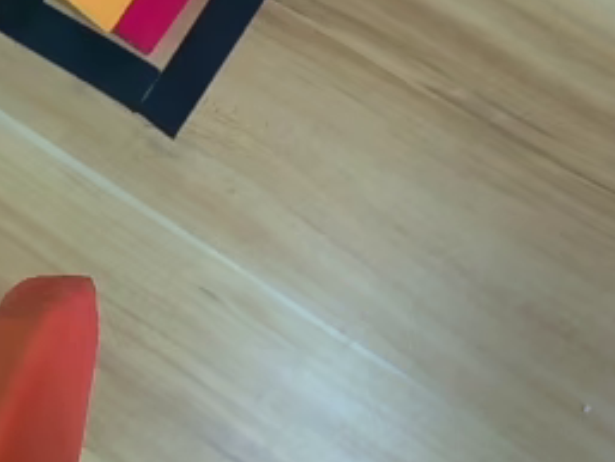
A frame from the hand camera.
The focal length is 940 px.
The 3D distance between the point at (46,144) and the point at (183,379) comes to 4.4 in.
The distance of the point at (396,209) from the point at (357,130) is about 1.3 in.
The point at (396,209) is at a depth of 13.9 in.
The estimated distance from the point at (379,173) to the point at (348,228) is 0.9 in.
